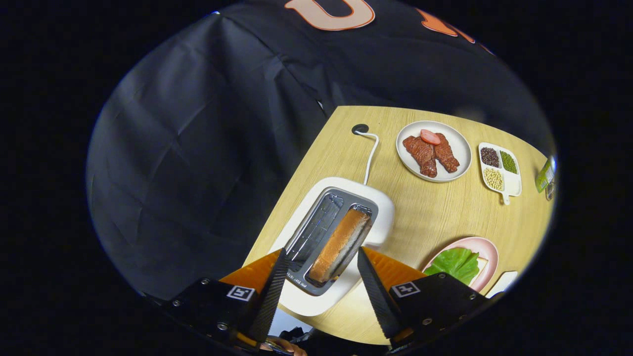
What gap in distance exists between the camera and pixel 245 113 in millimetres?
689

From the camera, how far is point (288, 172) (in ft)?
3.419

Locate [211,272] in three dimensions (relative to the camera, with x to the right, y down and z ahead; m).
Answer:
(-0.640, 0.588, 0.639)

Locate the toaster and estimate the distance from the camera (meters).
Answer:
[312, 232], 0.205 meters

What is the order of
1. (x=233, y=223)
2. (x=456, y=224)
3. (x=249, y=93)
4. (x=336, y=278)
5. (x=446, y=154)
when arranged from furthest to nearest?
1. (x=233, y=223)
2. (x=249, y=93)
3. (x=446, y=154)
4. (x=456, y=224)
5. (x=336, y=278)

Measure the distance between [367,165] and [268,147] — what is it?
669 mm

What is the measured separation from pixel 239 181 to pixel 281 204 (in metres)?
0.423

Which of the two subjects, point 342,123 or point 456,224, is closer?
point 456,224

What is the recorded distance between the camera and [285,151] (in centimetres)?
95.2

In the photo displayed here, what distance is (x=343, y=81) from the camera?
0.681 m

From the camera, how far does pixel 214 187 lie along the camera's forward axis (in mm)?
664

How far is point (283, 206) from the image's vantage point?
49.7 centimetres

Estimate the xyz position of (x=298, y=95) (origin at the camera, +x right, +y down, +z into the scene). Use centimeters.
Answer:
(-12.8, -56.6, 76.5)

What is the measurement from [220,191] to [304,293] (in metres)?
0.736

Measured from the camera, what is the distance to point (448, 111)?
44.0cm

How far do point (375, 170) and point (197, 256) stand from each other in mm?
946

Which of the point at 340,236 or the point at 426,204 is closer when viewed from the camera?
the point at 340,236

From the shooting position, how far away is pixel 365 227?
170 millimetres
